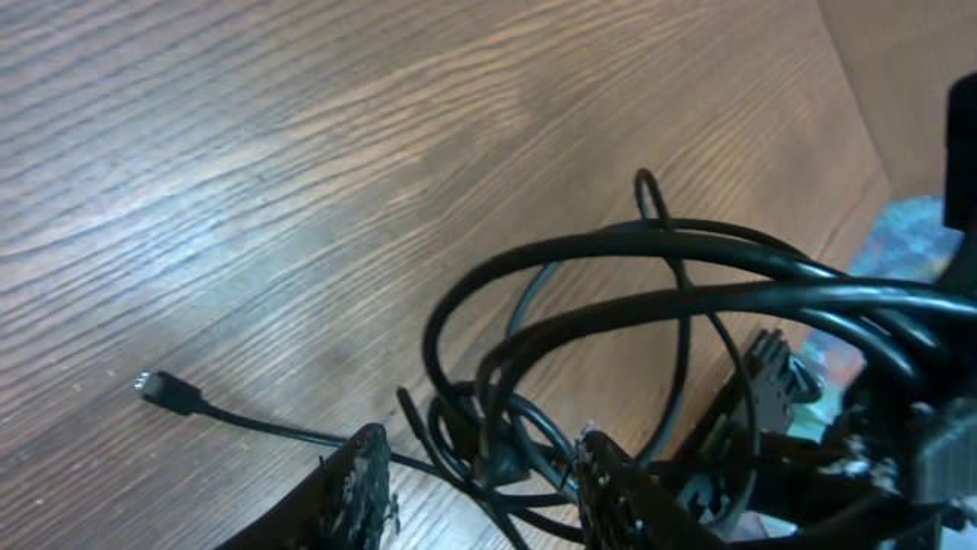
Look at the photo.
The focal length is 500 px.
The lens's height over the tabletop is 28.6cm.
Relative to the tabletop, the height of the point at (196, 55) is 0.0cm.
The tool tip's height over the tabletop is 20.2cm.
